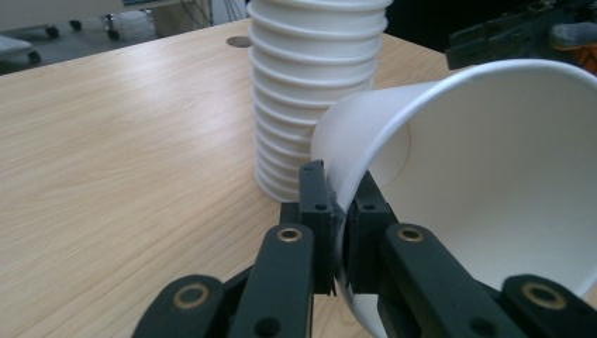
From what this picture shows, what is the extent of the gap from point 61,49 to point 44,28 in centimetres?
28.2

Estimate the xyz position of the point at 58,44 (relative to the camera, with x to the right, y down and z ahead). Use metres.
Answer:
(-1.338, -0.695, 1.693)

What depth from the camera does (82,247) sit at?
213mm

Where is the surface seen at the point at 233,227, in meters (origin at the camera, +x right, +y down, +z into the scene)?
(-0.050, 0.046, 0.236)

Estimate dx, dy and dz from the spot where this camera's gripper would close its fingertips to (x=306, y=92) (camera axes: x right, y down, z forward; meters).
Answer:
(-0.005, -0.053, 0.075)

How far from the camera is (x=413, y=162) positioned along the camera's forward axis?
19.5 cm

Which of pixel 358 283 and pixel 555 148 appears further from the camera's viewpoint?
pixel 555 148

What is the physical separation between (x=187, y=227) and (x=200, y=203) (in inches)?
0.97

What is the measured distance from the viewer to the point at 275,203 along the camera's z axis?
0.26 metres

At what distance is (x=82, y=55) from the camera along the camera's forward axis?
1.63m

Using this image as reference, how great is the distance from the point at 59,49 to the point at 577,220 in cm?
218.6

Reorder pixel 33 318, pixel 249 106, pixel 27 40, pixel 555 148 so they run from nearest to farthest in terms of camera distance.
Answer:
1. pixel 555 148
2. pixel 33 318
3. pixel 249 106
4. pixel 27 40

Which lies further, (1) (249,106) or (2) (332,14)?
(1) (249,106)

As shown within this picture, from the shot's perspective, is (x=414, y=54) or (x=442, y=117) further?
(x=414, y=54)

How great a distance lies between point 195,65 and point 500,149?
0.39 meters

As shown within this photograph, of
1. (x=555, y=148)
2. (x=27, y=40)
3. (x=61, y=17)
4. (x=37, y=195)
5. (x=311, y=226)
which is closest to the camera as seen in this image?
(x=311, y=226)

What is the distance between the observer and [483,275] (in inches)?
5.66

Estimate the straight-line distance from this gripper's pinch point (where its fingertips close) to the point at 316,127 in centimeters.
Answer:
8.8

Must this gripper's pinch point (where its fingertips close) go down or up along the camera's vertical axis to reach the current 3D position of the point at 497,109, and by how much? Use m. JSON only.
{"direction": "up", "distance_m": 0.032}

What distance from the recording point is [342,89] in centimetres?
18.9

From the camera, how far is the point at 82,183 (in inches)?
10.00

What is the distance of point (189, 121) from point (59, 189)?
13.2 cm

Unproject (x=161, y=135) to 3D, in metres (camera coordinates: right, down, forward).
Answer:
(-0.138, -0.033, 0.308)

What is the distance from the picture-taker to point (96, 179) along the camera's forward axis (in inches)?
10.19

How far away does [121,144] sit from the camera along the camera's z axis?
29.4 centimetres

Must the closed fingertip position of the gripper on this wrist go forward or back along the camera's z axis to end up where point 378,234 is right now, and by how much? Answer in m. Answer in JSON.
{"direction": "back", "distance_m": 0.035}

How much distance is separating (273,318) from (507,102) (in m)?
0.12
